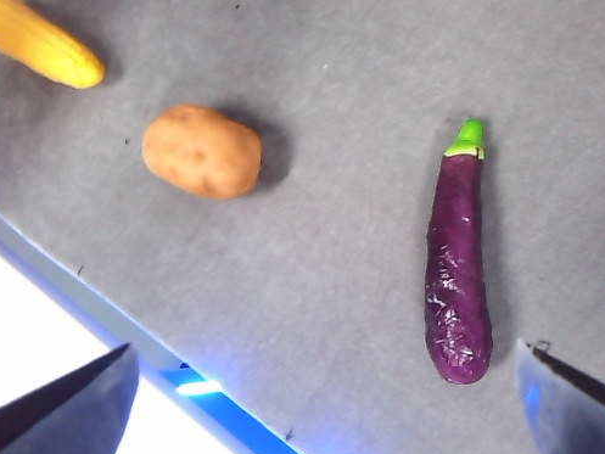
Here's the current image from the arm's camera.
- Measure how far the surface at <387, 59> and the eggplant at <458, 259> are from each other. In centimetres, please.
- 15.8 centimeters
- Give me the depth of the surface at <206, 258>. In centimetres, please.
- 42.9 centimeters
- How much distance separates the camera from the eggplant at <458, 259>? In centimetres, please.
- 33.6 centimeters
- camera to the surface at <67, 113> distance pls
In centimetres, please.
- 48.4 centimeters
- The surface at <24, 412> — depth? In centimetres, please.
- 8.1 centimeters
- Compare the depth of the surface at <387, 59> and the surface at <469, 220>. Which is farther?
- the surface at <387, 59>
